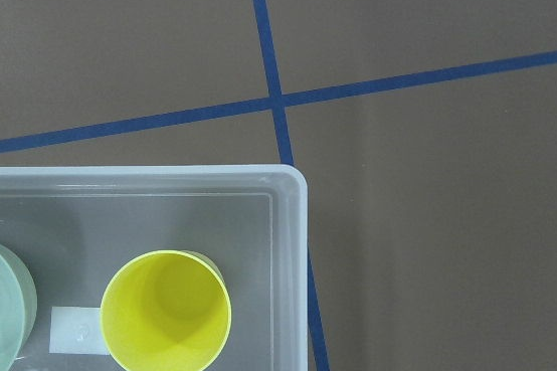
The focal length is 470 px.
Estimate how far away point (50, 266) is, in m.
0.355
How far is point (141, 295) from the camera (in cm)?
32.7
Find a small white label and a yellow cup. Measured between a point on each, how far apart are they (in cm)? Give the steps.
Small white label: pixel (75, 331), depth ~ 35.3 cm
Yellow cup: pixel (165, 318), depth ~ 34.5 cm
Offset across the image ~ 7.1 cm
Depth offset = 35.3 - 34.5 = 0.8 cm
Total distance = sqrt(offset across the image**2 + depth offset**2) = sqrt(7.1**2 + 0.8**2) = 7.1 cm
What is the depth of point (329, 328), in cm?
36.0
